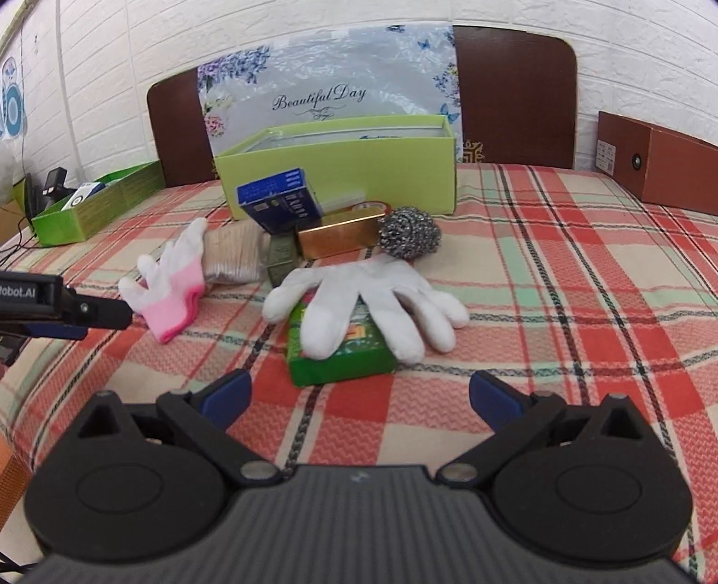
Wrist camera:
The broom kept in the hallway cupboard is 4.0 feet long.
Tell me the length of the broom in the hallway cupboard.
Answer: The broom is 4.0 feet long.
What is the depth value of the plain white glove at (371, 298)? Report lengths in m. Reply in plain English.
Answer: Depth: 0.209 m.
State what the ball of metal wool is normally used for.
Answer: It is used to scrub stuck-on dirt off pots and pans.
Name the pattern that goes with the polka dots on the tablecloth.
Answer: No polka dots; it's plaid.
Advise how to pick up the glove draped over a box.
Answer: Pinch the fabric and lift gently.
